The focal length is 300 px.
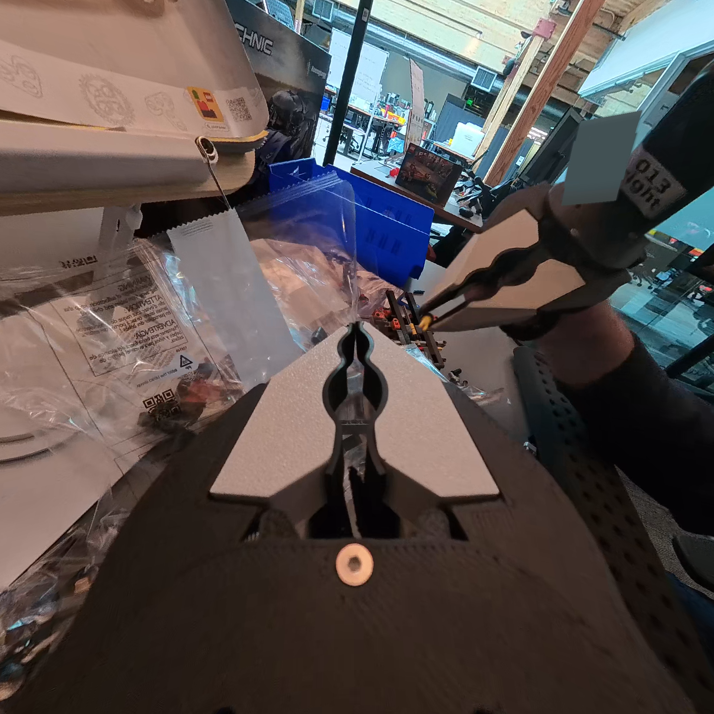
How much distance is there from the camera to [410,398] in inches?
3.50

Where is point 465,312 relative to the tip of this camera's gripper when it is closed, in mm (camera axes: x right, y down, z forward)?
(65, -11, 27)

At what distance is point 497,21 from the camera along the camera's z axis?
16.396ft

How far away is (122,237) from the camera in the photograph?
0.619 ft

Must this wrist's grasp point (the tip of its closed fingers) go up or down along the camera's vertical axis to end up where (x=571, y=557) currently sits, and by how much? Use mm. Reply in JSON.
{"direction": "down", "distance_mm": 51}

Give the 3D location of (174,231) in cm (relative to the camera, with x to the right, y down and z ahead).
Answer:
(-9.7, -6.7, 16.0)

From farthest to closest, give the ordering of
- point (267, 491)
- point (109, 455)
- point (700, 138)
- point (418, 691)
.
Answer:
point (109, 455)
point (700, 138)
point (267, 491)
point (418, 691)

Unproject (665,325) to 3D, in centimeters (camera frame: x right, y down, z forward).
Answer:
(363.9, -36.6, 353.4)

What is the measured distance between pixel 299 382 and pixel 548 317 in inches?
7.47

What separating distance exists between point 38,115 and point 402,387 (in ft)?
0.533

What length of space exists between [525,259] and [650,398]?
219 millimetres

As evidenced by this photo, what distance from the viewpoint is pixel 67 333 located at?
0.248m

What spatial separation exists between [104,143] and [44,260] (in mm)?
287

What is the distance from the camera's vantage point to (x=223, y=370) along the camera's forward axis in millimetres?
243

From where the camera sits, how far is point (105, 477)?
0.612ft

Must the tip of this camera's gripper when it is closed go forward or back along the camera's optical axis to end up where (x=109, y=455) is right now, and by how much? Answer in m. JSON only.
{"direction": "forward", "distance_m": 0.044}

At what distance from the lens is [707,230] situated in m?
3.087

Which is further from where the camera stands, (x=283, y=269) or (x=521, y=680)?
(x=283, y=269)

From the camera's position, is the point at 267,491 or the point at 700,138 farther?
the point at 700,138

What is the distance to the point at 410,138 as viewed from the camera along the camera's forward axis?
184.0 cm

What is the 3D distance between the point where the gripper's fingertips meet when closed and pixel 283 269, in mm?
102

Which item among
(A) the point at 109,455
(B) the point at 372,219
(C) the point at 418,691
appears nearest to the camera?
(C) the point at 418,691

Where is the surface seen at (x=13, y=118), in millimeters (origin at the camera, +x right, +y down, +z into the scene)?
(-119, -83, 104)

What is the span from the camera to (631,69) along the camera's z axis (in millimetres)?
4052

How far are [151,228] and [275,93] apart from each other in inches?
10.72

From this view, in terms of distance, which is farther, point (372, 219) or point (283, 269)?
point (372, 219)

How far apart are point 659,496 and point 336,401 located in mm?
404
